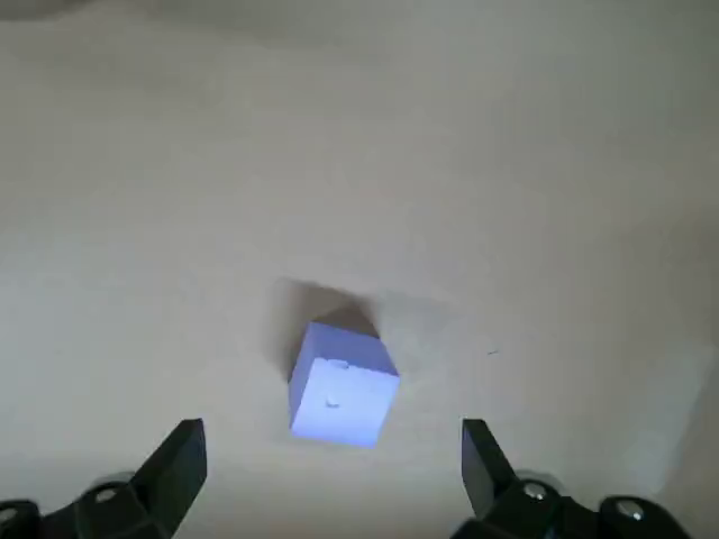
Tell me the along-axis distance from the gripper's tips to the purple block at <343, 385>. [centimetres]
12.2 cm in the pointing direction.
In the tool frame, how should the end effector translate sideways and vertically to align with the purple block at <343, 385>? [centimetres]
Shift 0.3 cm to the left and 3.4 cm down.
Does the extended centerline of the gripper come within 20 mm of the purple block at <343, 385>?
Nope
